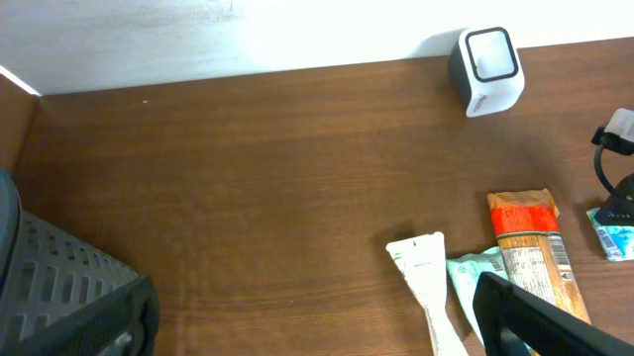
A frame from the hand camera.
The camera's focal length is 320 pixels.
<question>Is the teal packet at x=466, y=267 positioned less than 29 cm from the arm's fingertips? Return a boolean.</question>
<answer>False</answer>
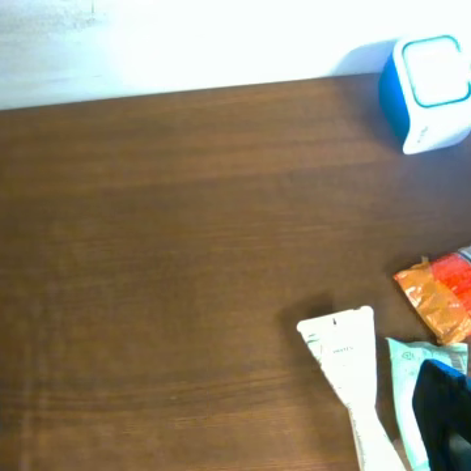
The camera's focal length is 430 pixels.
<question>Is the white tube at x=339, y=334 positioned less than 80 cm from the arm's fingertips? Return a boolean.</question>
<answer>True</answer>
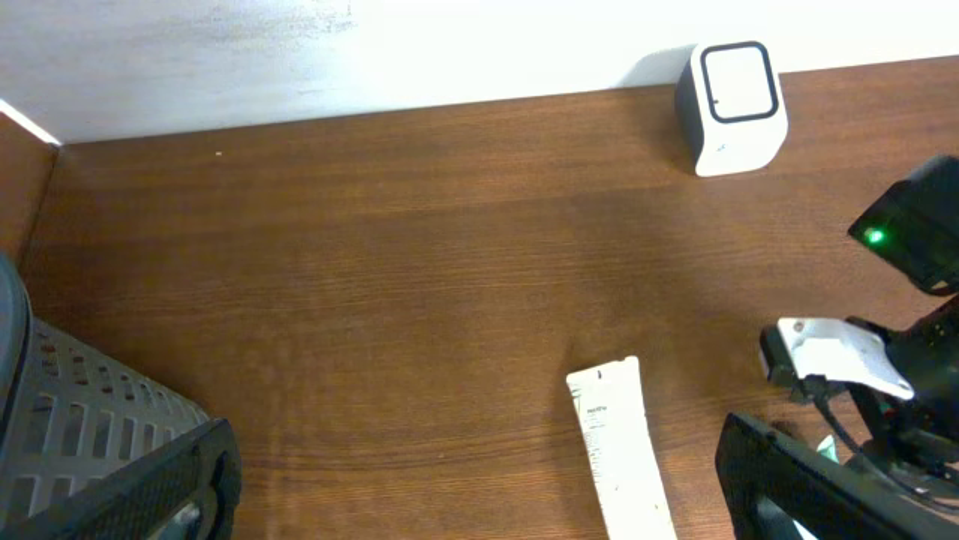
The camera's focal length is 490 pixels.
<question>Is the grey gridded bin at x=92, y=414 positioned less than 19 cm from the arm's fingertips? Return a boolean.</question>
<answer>False</answer>
